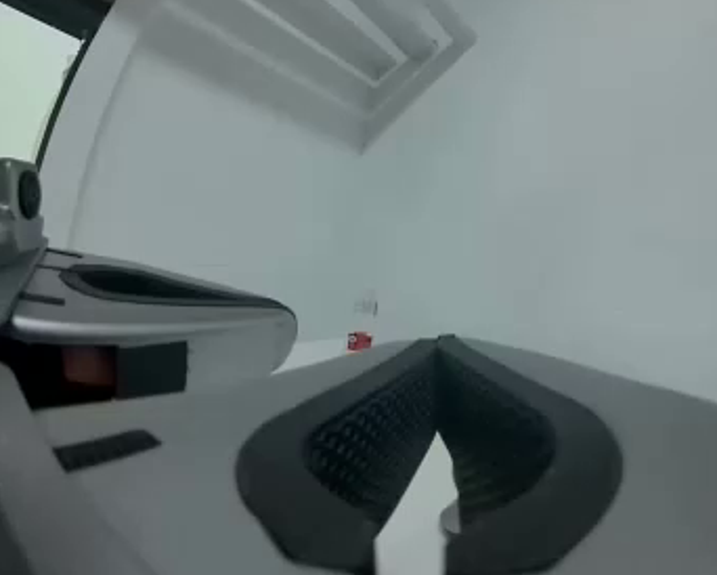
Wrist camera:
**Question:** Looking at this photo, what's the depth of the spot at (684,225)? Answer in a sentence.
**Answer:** The distance from the camera to the spot at (684,225) is 19.8 in.

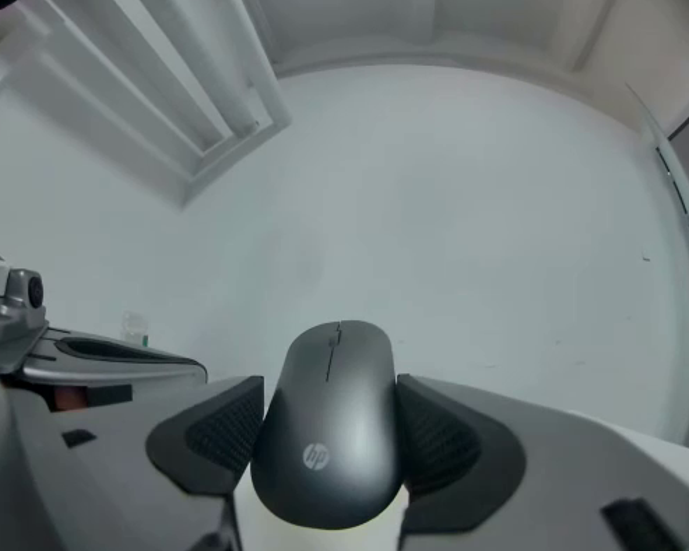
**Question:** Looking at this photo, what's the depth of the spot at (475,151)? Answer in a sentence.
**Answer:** The distance from the camera to the spot at (475,151) is 28.0 in.

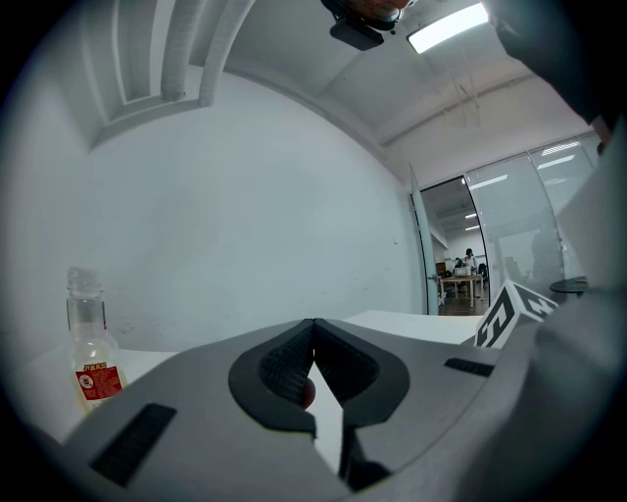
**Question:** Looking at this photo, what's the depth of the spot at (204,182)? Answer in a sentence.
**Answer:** The distance from the camera to the spot at (204,182) is 20.3 in.

